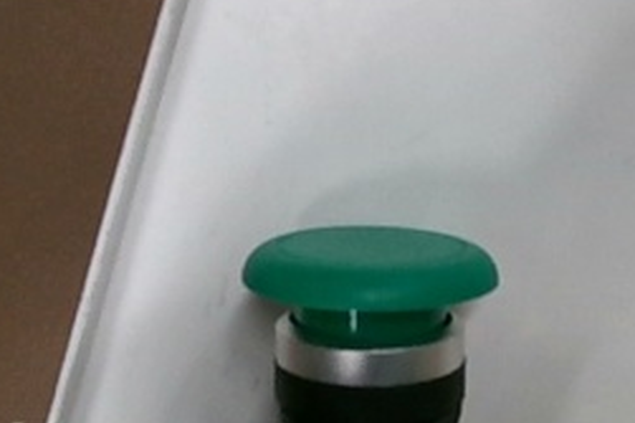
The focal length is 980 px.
The longest visible dimension of the green-capped button is 0.036 metres.
